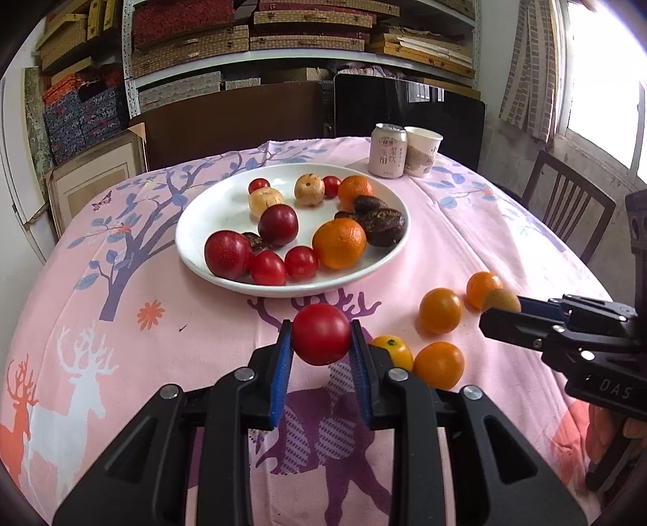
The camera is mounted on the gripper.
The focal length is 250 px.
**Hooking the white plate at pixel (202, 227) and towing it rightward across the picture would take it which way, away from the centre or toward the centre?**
Toward the centre

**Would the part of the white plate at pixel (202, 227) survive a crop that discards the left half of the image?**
No

